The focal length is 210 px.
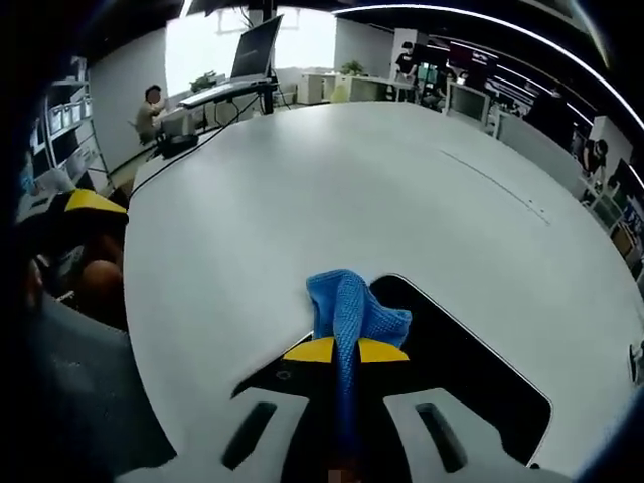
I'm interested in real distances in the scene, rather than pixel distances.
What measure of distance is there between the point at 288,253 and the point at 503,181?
45.3 centimetres

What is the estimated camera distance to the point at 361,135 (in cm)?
39.9

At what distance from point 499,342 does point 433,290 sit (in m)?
0.081

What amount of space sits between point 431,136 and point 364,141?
0.745 feet

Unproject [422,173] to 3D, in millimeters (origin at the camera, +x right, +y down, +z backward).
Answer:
(136, -110, -298)

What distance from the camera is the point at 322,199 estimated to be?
23.4 centimetres

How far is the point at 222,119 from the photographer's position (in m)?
1.990

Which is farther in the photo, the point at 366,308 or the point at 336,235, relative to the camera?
the point at 336,235

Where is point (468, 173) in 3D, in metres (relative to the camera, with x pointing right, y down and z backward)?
(0.253, -0.133, -0.327)

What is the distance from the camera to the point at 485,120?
125.0cm

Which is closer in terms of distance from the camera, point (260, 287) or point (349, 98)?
point (260, 287)

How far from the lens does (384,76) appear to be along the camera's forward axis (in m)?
4.126

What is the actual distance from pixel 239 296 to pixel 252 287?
12 millimetres

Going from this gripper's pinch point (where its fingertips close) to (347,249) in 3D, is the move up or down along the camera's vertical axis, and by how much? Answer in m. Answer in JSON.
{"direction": "up", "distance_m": 0.051}

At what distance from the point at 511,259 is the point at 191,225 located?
37.4cm

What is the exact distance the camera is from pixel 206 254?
175mm

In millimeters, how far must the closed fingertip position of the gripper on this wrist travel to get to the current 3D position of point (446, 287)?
93

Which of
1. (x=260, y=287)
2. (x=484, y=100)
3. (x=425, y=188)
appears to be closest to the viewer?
(x=260, y=287)

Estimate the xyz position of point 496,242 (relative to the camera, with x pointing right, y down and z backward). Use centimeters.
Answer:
(19.8, -0.3, -20.4)

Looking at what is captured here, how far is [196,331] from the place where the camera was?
0.125 m

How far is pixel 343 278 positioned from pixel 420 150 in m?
0.357

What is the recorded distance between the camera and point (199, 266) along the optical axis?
165 mm

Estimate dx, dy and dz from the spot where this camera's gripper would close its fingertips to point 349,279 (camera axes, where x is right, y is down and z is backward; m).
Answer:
(-0.002, -0.033, -0.003)

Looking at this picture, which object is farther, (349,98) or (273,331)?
(349,98)

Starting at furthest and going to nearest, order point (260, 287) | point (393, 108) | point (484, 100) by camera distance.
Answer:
point (484, 100), point (393, 108), point (260, 287)

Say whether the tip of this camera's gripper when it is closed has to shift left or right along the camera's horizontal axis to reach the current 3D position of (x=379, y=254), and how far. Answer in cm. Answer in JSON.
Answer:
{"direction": "right", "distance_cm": 2.9}

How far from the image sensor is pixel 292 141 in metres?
0.361
